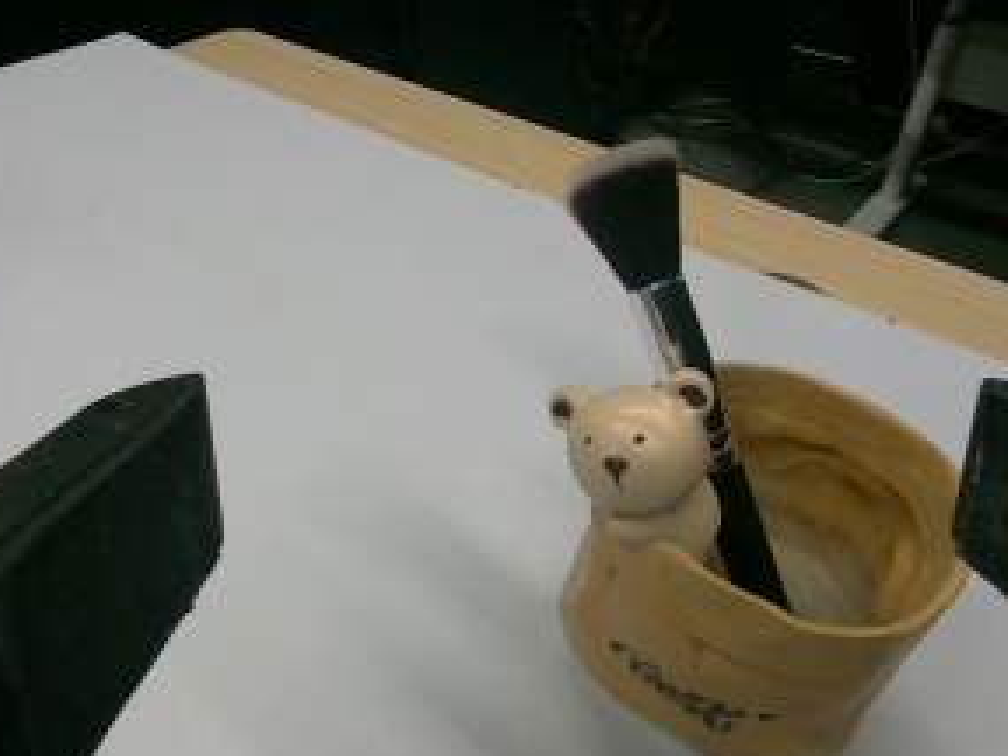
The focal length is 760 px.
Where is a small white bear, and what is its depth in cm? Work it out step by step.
Position in the image: (638, 432)
Opposite edges: (631, 386), (639, 543)
Apparent size = sqrt((639 - 631)**2 + (543 - 386)**2) = 157 px
Real size ~ 3.2 cm
Distance from the camera = focal length * real size / apparent size = 760 * 3.2 / 157 = 15.5 cm
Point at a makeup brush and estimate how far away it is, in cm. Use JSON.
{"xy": [621, 194], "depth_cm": 17.1}
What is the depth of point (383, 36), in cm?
158.4
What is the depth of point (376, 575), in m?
0.236
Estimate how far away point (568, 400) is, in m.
0.159
